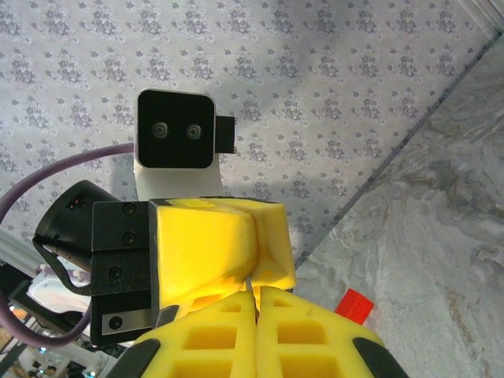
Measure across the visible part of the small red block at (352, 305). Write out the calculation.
Real size ≈ 4.0 cm
Edges: (342, 299), (368, 314)
Size in pixels = √((368 - 342)² + (314 - 299)²) = 30 px
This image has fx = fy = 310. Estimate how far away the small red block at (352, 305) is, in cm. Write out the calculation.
Depth = focal length × real size / size in pixels = 310 × 4.0 / 30 = 41.3 cm
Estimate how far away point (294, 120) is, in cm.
65.9
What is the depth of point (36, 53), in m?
0.59
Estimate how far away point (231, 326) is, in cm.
7.1
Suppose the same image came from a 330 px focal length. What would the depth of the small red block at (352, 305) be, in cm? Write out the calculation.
Depth = focal length × real size / size in pixels = 330 × 4.0 / 30 = 44.0 cm
